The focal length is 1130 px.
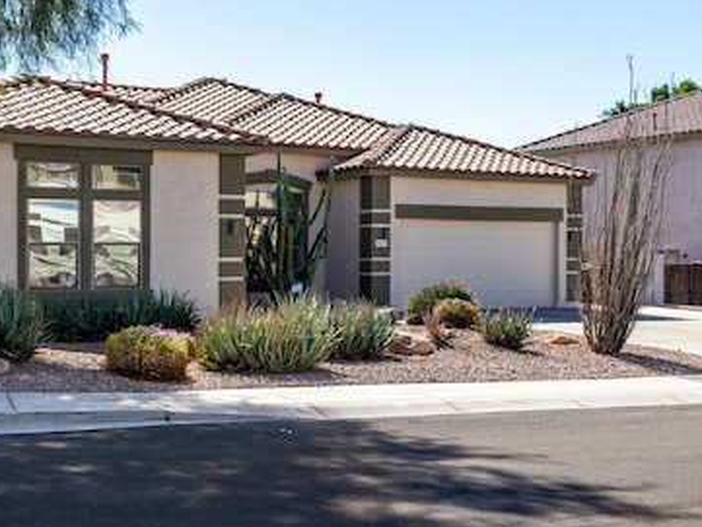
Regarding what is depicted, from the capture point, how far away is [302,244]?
76.7 ft

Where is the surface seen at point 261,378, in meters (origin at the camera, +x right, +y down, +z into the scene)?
(-1.16, 1.49, 14.68)

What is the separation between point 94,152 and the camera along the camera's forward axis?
19.7 metres

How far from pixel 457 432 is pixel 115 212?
10329 mm

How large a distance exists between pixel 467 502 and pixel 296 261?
1582cm

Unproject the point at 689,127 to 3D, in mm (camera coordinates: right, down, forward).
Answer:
(11022, -4434, 36371)

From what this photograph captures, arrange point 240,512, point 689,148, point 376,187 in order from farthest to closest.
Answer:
1. point 689,148
2. point 376,187
3. point 240,512

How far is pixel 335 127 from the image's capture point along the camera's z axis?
94.8 feet

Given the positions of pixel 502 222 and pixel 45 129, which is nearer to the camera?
pixel 45 129

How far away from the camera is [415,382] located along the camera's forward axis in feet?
49.6

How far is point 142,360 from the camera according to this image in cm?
1419

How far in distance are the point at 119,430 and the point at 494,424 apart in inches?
156

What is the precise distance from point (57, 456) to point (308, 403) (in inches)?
155

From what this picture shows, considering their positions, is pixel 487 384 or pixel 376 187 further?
pixel 376 187

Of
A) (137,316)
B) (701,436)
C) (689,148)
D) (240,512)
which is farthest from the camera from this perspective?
(689,148)

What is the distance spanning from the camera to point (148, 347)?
558 inches

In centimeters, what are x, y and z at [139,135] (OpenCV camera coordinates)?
(-369, -224, 1967)

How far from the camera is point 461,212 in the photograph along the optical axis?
88.6 ft

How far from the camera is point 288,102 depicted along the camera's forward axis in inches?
1190

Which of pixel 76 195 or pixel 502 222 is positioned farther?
pixel 502 222

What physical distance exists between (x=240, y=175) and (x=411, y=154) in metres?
6.97

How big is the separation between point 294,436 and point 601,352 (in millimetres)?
8605

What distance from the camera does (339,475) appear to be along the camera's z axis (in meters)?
9.08
